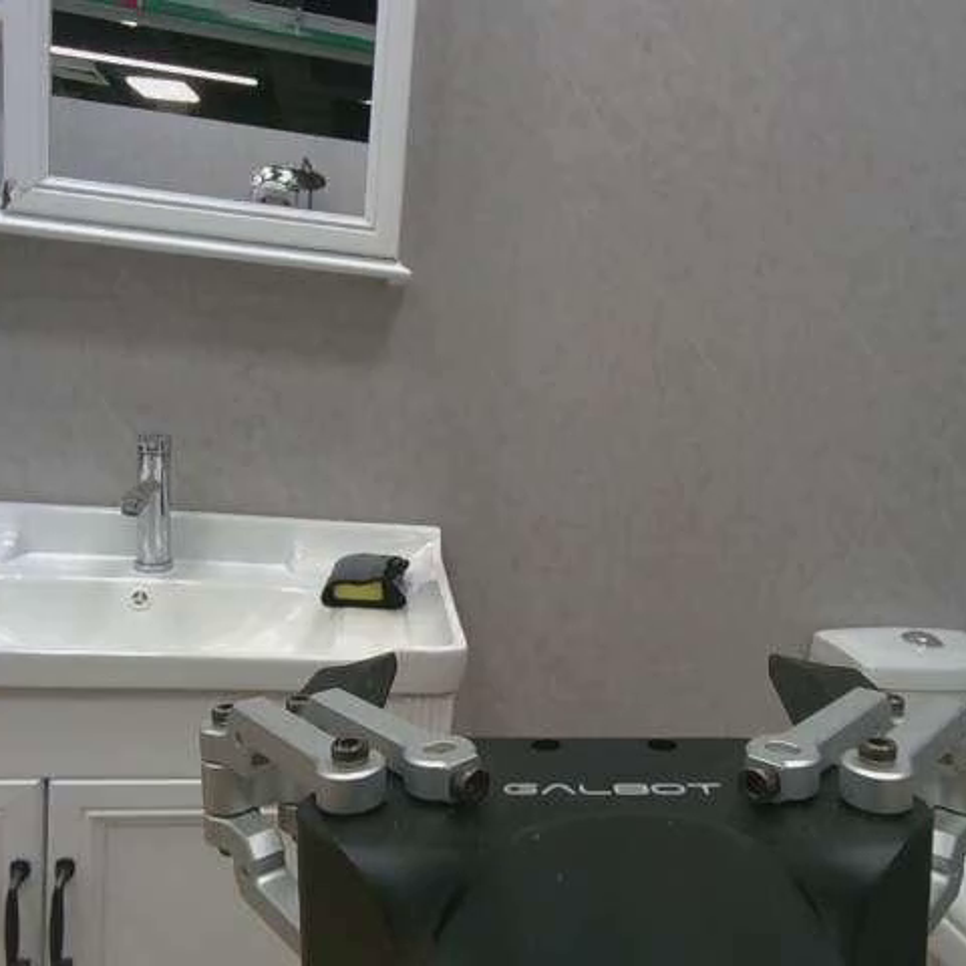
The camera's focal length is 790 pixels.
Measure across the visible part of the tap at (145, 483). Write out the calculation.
True size ≈ 19.4 cm
Edge pixels: (145, 433), (147, 572)
Apparent size = √((147 - 145)² + (572 - 433)²) = 139 px
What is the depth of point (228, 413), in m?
1.146
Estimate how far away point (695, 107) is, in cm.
121.1
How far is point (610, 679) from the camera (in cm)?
133.6
